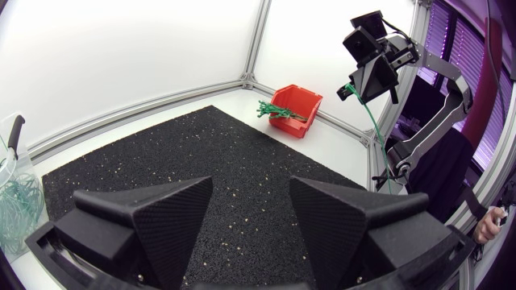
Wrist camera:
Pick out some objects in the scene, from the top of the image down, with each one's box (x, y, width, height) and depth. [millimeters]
1. red plastic bin: [269, 85, 53, 53], 729 mm
2. black speckled rubber mat: [43, 106, 319, 183], 271 mm

